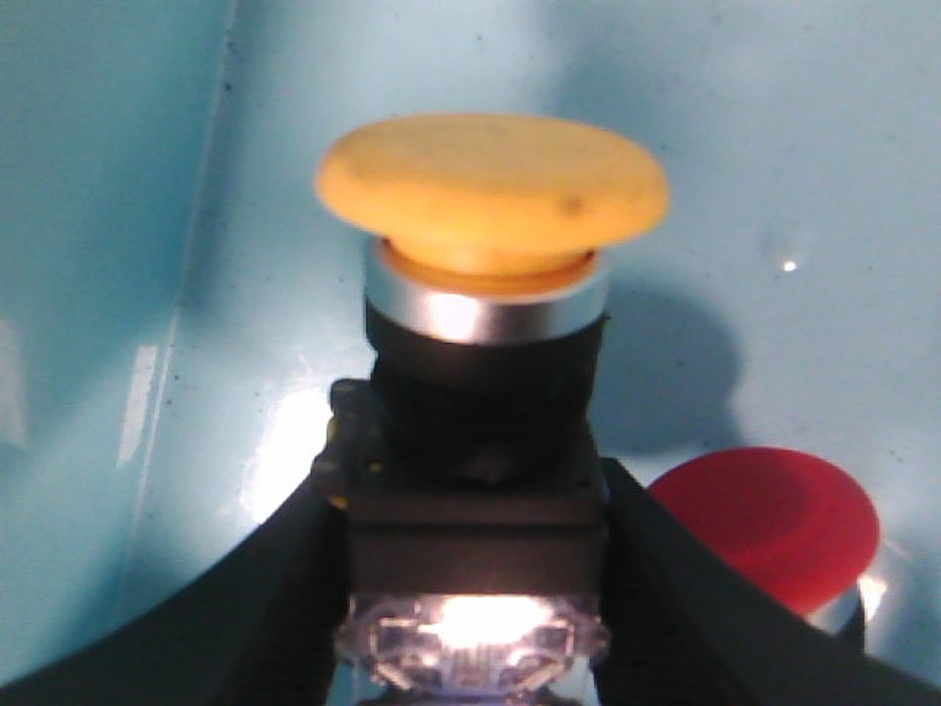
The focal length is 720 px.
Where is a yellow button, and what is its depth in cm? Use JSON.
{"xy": [491, 177], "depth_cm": 7.3}
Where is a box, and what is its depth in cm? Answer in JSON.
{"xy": [118, 222], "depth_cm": 12.4}
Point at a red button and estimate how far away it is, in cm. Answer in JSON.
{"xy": [765, 522], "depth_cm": 11.6}
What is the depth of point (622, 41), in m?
0.129
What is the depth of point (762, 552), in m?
0.112
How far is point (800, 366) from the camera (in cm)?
13.9
